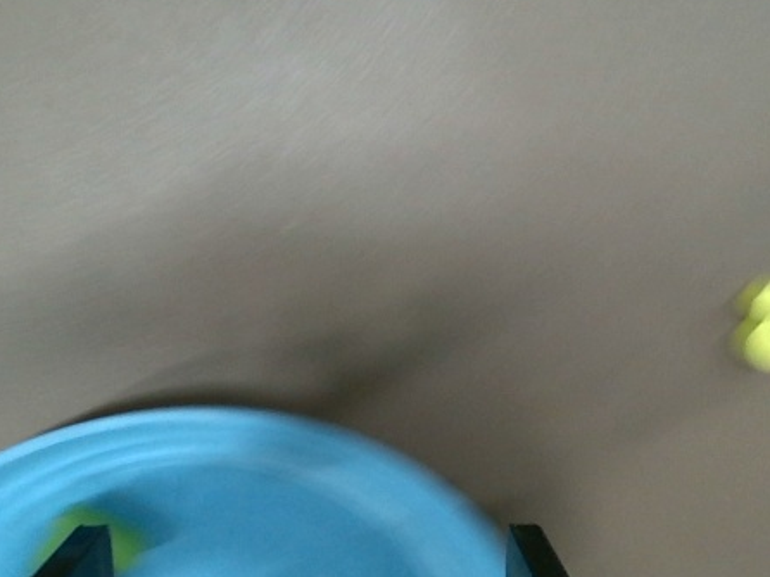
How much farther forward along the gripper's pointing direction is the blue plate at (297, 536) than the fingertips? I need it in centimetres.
2.3 centimetres
